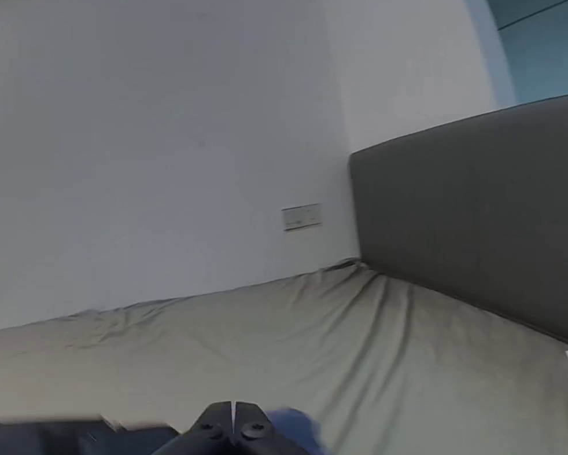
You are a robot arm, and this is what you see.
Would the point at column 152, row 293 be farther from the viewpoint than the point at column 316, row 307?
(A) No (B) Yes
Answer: B
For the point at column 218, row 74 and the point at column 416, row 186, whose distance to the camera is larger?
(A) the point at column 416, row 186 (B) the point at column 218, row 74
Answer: B
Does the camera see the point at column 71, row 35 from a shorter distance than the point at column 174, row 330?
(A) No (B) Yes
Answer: A
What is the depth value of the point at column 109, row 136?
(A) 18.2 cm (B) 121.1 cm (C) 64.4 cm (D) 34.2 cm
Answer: B
